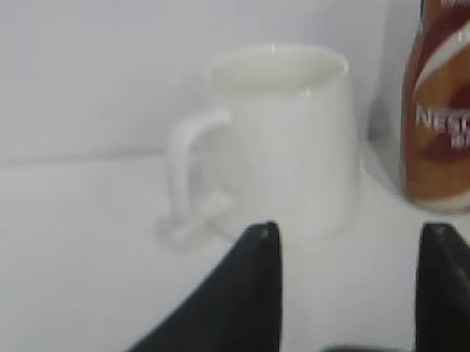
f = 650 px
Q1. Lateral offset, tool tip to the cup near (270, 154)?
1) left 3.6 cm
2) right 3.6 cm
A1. 1

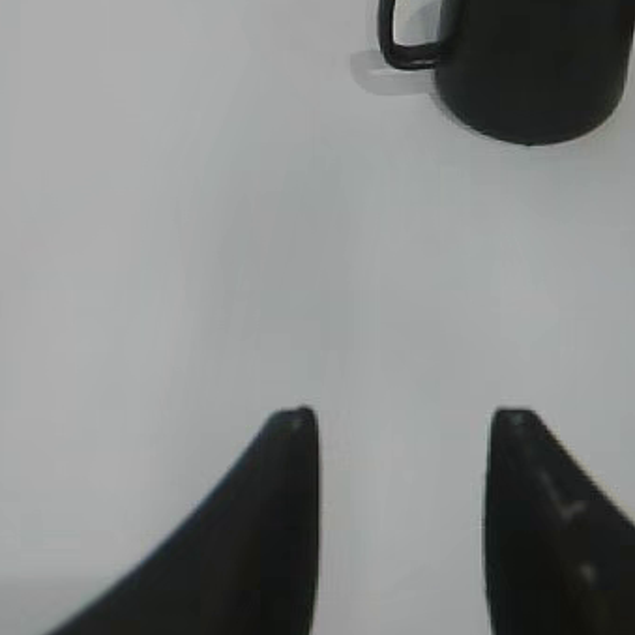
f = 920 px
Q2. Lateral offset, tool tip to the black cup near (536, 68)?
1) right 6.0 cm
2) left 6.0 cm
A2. 1

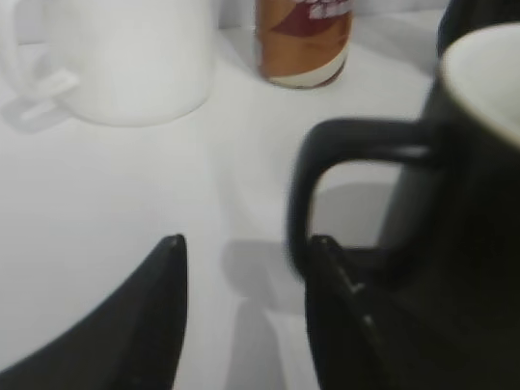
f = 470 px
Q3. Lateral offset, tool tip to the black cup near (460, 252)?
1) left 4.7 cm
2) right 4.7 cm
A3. 2

